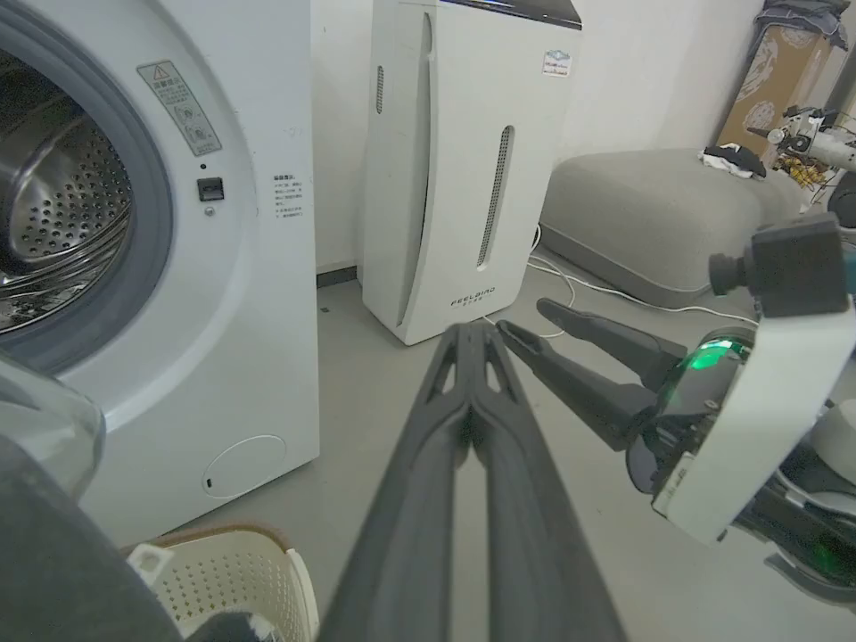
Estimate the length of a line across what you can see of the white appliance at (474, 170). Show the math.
Physical size ≈ 39.6 cm
Endpoints: (366, 165), (549, 175)
Apparent size = √((549 - 366)² + (175 - 165)²) = 183 px
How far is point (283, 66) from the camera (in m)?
0.386
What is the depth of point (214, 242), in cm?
44.4
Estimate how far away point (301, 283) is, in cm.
51.6
